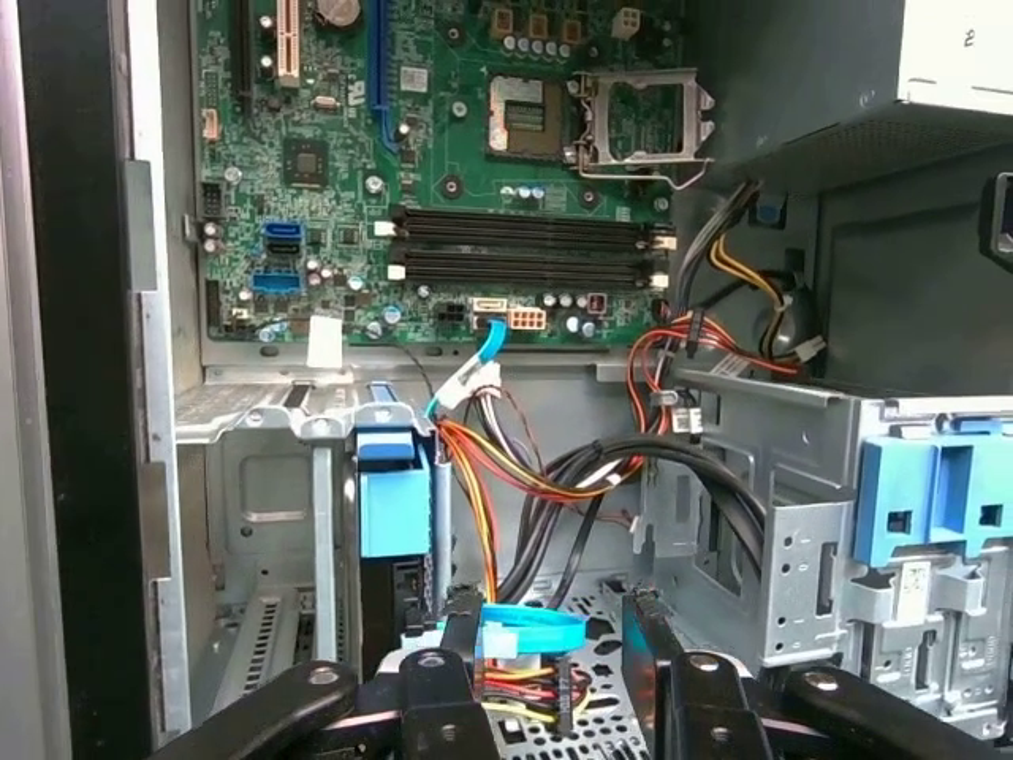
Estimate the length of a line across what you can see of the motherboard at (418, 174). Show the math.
Real size ≈ 24.3 cm
Endpoints: (200, 174), (675, 174)
Size in pixels = 675 − 200 = 475 px
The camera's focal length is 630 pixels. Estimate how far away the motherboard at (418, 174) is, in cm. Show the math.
Distance from the camera = focal length × real size ÷ size in pixels = 630 × 24.3 ÷ 475 = 32.2 cm
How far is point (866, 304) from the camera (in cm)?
35.9
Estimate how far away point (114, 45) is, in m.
0.148
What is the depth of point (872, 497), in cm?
22.2
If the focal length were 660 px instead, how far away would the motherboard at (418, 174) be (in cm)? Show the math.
Distance from the camera = focal length × real size ÷ size in pixels = 660 × 24.3 ÷ 475 = 33.8 cm
